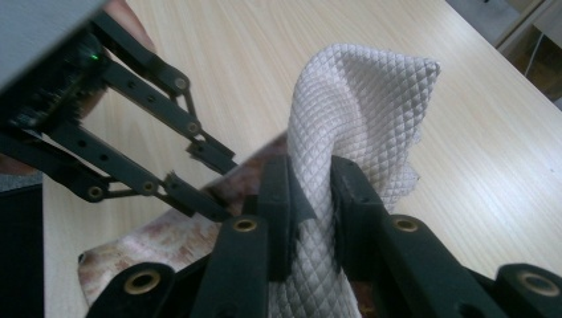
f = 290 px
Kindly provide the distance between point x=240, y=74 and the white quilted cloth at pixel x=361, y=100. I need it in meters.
About 0.208 m.
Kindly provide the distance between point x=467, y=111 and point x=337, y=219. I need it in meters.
About 0.350 m.
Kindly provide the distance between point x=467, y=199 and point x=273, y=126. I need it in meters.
About 0.201 m.
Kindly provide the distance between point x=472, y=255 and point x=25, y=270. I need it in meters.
About 0.424 m.
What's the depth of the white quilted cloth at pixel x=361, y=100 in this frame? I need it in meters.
About 0.119 m.
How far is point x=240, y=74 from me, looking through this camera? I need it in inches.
About 11.9 in.
